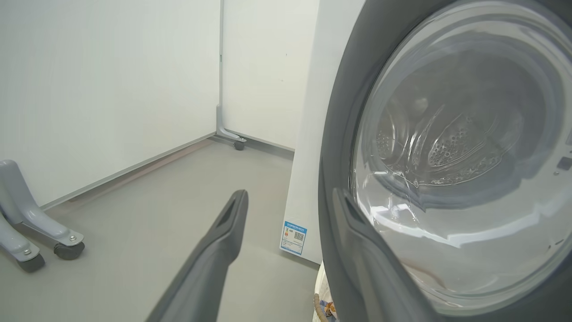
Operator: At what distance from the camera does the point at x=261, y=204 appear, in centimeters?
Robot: 82.6 centimeters
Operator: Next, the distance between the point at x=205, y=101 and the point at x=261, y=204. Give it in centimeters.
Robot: 56.3 centimeters
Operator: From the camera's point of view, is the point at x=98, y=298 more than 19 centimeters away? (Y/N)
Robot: Y
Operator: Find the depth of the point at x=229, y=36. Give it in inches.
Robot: 38.4 inches
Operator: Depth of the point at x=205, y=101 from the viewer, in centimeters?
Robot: 103.3 centimeters
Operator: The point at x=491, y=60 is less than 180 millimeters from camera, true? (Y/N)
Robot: N
